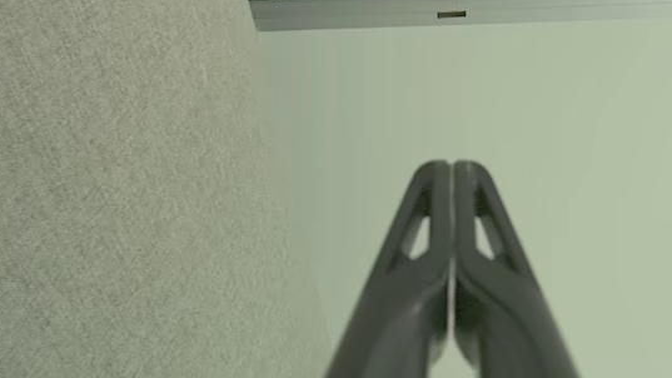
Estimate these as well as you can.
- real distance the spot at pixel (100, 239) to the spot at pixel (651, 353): 103cm
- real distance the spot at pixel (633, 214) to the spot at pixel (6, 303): 83cm
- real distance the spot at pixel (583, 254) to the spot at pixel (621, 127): 23cm
